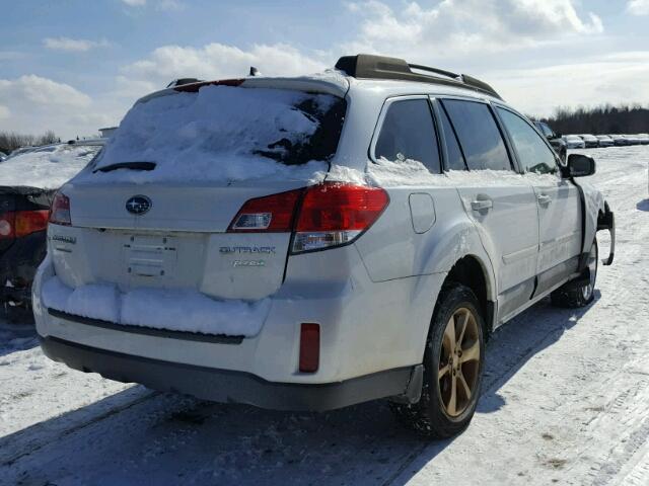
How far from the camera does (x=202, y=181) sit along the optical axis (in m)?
2.56

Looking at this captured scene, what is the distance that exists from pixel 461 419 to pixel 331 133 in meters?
1.64

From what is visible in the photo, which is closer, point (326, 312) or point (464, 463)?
point (326, 312)

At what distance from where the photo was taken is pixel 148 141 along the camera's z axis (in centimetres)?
305

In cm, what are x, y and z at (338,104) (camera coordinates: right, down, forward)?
(6, -62, 275)

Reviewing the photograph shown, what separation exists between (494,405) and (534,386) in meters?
0.41

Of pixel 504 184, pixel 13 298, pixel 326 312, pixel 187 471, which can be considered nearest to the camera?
pixel 326 312

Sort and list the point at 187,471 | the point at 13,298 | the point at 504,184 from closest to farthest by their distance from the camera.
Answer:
the point at 187,471, the point at 504,184, the point at 13,298

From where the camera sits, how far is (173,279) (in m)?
2.59

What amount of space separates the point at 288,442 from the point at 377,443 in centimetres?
46

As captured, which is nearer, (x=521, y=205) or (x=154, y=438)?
(x=154, y=438)

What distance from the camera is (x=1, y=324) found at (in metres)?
5.39

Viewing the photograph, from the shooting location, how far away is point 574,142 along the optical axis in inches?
1662

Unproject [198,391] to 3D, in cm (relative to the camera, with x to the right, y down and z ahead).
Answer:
(-52, 61, 252)

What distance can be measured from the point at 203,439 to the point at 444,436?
4.10 ft

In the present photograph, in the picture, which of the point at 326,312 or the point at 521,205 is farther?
the point at 521,205

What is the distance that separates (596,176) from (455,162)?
54.0 ft

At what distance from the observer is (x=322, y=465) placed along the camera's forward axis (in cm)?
293

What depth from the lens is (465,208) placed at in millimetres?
3195

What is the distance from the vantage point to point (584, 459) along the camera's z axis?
2.90 m

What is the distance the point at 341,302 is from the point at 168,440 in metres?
1.48

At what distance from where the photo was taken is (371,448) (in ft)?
10.1

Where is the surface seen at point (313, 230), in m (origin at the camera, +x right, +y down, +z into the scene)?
(-0.04, -0.05, 2.39)
